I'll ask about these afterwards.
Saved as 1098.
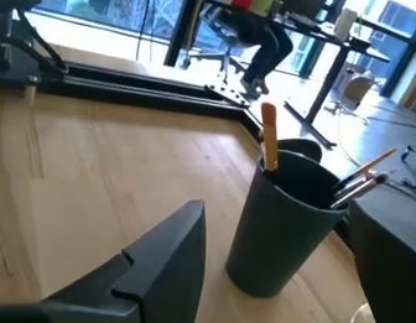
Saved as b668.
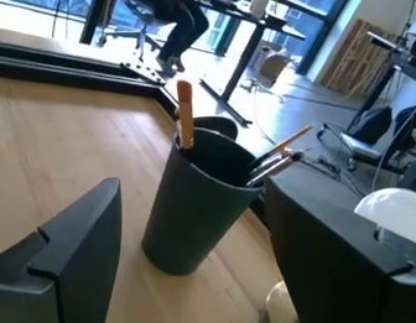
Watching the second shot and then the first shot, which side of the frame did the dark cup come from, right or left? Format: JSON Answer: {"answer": "left"}
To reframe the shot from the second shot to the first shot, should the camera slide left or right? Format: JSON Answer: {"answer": "left"}
